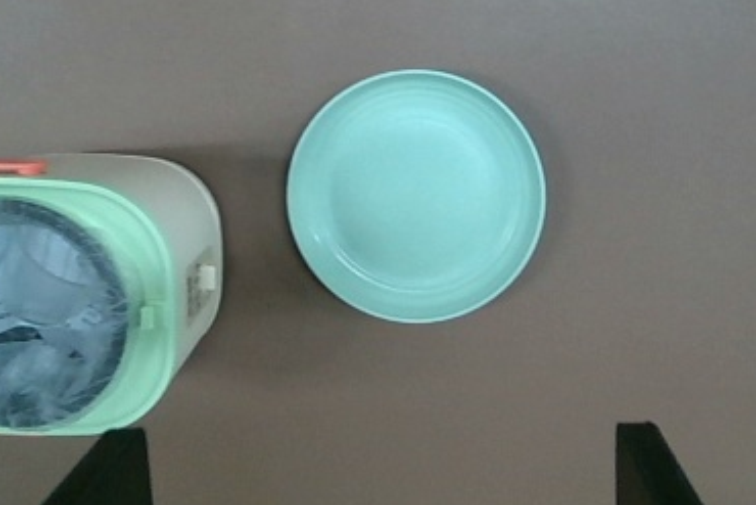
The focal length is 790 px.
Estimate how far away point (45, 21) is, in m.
0.618
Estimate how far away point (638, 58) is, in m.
0.620
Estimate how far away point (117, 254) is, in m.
0.465
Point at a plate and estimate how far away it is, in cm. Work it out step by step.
Location: (415, 185)
Edges: (289, 196), (544, 196)
Span in the image = 544 - 289 = 255 px
Physical span ~ 19.9 cm
Distance = focal length * physical span / span in the image = 790 * 19.9 / 255 = 61.7 cm
